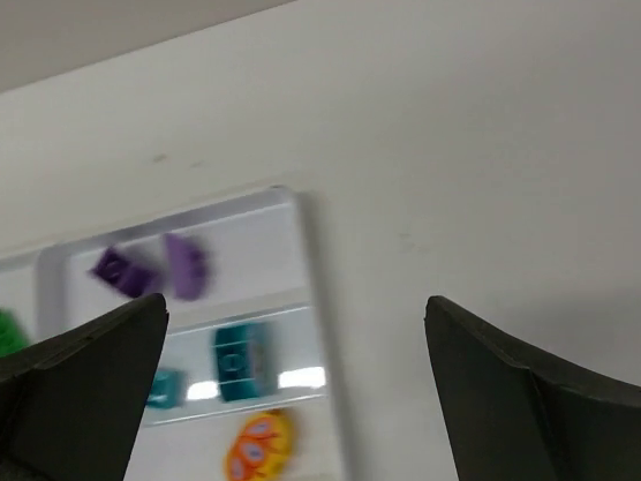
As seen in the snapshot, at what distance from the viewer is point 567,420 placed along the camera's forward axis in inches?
2.62

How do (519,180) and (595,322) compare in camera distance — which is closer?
(595,322)

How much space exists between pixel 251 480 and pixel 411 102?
1.187 ft

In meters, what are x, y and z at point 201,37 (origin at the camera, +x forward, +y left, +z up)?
(0.505, 0.134, 0.227)

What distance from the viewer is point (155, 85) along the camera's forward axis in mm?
501

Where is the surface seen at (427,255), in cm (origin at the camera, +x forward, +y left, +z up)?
(40.1, -9.4, -1.3)

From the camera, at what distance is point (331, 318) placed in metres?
0.402

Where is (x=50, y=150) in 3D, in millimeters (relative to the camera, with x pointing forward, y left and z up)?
(506, 308, 102)

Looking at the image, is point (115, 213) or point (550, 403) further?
point (115, 213)

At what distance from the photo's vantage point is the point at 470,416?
0.351 feet

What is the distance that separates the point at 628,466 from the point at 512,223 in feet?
1.197

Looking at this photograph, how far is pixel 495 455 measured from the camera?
0.093 meters

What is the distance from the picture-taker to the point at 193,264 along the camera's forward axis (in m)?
0.409

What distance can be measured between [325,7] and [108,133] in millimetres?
273

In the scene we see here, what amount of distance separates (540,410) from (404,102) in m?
0.402

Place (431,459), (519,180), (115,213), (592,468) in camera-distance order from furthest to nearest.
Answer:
(115,213) > (519,180) > (431,459) > (592,468)

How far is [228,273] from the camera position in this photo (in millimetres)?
427

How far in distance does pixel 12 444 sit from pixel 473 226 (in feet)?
1.239

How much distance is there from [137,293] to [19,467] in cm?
35.1

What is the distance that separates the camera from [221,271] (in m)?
0.428

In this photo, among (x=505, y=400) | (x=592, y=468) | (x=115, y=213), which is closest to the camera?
(x=592, y=468)

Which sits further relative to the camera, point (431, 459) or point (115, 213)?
point (115, 213)

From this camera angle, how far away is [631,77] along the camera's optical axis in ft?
1.330
